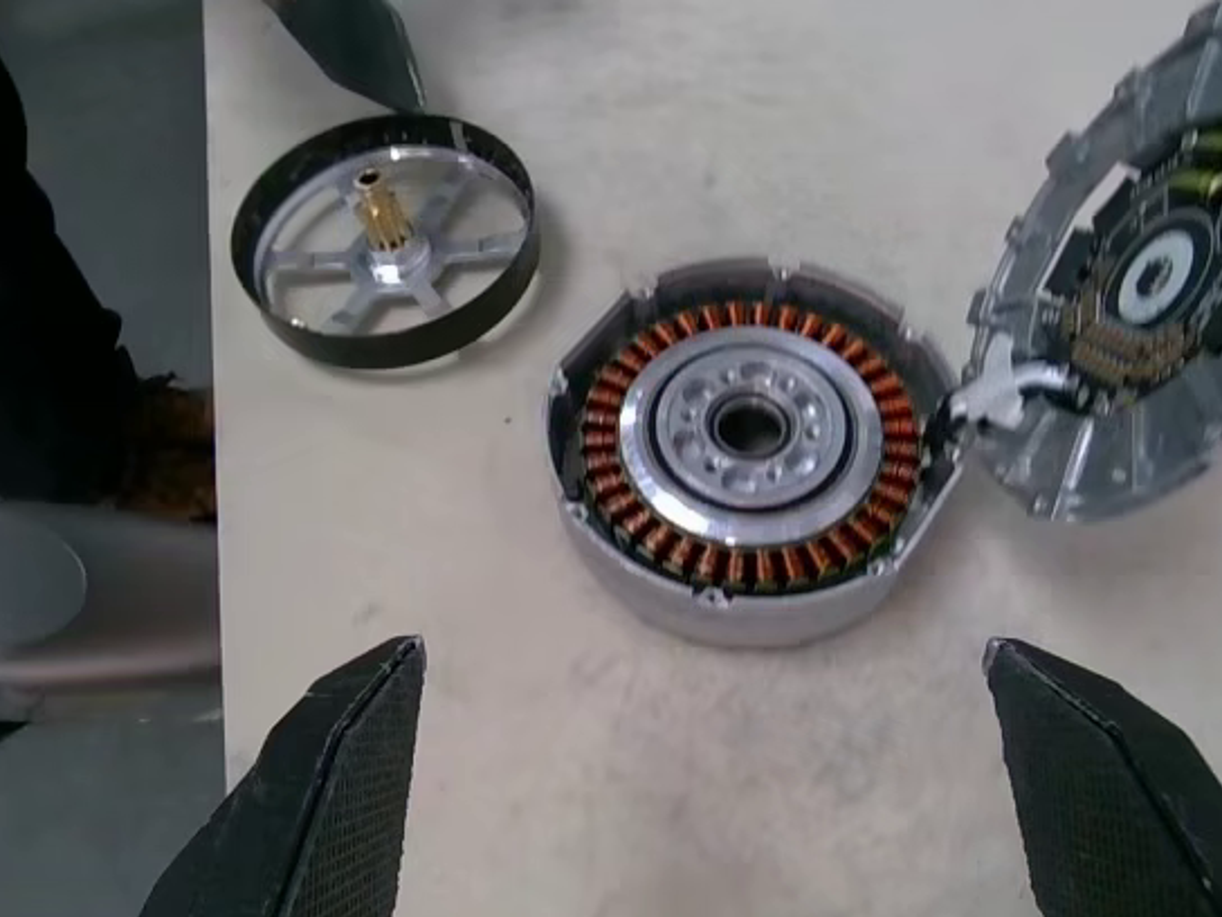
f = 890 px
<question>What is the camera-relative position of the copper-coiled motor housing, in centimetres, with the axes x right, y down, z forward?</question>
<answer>(3.2, -1.1, 19.2)</answer>
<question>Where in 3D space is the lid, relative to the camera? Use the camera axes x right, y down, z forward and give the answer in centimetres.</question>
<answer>(9.4, -3.8, 15.0)</answer>
